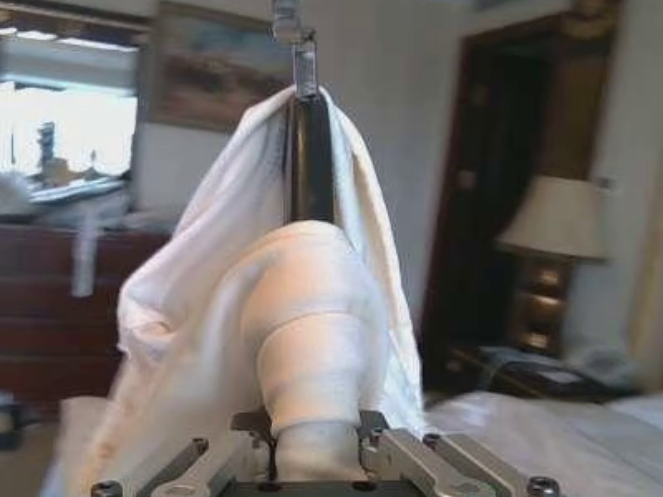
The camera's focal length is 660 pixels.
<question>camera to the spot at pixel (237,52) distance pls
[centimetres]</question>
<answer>344.5 centimetres</answer>
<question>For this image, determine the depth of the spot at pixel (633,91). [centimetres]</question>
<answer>280.7 centimetres</answer>
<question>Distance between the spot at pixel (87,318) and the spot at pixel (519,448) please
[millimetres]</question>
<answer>1976 millimetres</answer>
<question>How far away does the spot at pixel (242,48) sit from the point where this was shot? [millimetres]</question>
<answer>3454 millimetres</answer>
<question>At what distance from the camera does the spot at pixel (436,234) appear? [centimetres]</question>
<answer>401.2 centimetres</answer>
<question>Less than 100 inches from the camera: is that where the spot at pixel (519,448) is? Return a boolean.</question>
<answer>True</answer>
